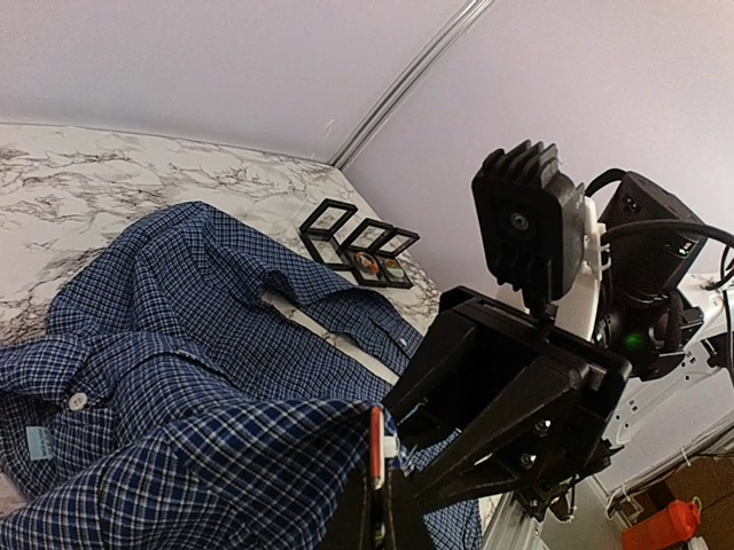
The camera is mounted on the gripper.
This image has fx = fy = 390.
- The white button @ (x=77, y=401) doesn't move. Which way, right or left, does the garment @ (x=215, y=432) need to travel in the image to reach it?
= left
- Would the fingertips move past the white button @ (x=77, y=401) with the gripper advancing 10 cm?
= yes
